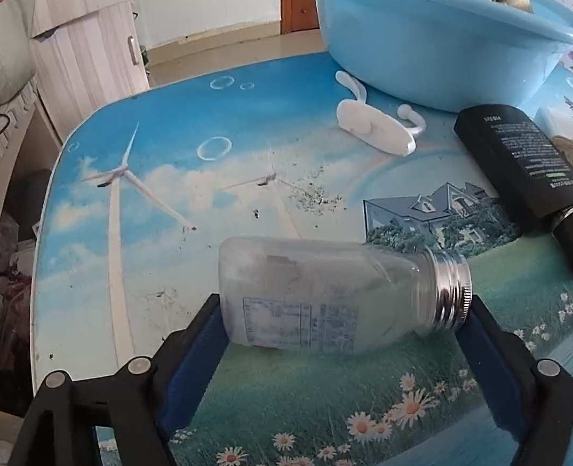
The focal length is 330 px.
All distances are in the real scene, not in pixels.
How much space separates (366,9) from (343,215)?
11.8 cm

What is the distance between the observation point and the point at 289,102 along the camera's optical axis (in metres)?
0.21

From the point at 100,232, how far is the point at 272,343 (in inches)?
4.38

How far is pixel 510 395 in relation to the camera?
0.06 m

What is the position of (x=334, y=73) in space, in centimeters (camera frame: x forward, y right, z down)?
(23.1, 3.4, -12.3)

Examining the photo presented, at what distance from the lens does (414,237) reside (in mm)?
141

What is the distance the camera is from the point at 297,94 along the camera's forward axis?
21.4 cm

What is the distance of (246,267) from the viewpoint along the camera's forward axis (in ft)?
0.34

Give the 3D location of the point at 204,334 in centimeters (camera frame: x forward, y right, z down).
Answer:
(9.2, -2.5, 3.0)

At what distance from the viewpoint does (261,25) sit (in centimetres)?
139.1

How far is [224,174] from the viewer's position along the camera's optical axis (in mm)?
172

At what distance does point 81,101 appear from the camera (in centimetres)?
77.9

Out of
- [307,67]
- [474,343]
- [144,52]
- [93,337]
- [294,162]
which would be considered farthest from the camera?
[144,52]

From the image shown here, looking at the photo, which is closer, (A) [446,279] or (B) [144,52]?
(A) [446,279]

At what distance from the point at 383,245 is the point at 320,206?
0.04 meters

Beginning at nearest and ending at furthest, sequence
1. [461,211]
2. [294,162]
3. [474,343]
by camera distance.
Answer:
[474,343] → [461,211] → [294,162]

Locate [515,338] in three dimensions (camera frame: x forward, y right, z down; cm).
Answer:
(7.2, 6.2, 3.1)

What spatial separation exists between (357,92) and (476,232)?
0.12 metres

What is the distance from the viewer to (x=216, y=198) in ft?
0.53

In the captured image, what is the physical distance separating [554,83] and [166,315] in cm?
41.6

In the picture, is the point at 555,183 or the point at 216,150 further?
the point at 216,150

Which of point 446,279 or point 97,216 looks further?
point 97,216

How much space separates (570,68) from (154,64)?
6.356 ft
